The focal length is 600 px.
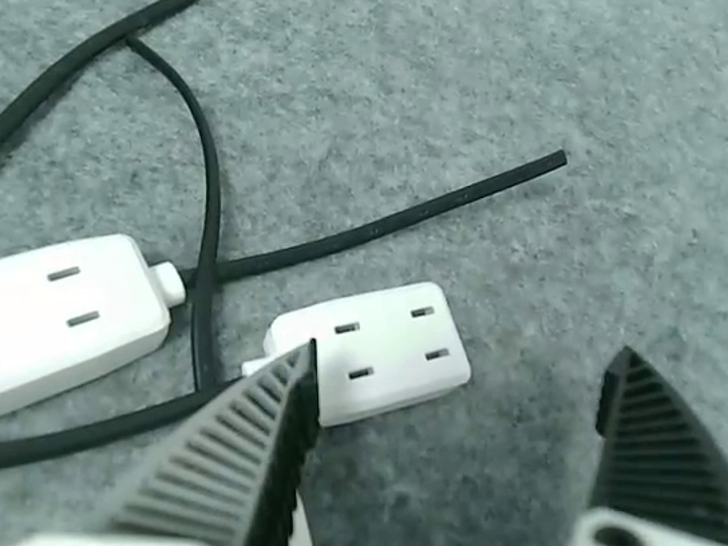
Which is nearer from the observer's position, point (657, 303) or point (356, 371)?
point (356, 371)

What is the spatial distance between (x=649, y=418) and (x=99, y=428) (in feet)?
0.38

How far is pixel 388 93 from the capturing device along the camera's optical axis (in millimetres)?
218

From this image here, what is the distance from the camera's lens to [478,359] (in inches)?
7.26

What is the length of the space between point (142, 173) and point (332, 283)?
0.06m

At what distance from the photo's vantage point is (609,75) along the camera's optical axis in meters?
0.26

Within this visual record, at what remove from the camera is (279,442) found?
0.10 meters

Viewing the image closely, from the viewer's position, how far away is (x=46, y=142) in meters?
0.17

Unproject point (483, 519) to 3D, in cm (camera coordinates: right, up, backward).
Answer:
(3.3, -6.7, -16.6)

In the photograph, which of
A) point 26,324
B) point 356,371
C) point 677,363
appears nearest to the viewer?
point 26,324

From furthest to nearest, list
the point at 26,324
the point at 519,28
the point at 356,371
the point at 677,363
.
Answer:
the point at 519,28, the point at 677,363, the point at 356,371, the point at 26,324

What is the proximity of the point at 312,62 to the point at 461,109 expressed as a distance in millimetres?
58

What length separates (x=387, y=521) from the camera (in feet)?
0.52

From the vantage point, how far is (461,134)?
0.22 metres

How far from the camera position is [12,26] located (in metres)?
0.18

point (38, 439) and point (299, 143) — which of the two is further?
point (299, 143)

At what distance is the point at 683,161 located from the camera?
0.826ft

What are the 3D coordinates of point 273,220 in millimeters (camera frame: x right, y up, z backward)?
(-27, 16, -183)

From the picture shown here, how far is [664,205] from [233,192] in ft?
0.55

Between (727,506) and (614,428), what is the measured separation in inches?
0.78

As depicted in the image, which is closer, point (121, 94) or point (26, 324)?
point (26, 324)

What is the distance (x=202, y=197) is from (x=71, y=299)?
0.05m

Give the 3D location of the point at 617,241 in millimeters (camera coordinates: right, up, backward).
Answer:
(94, 12, -222)
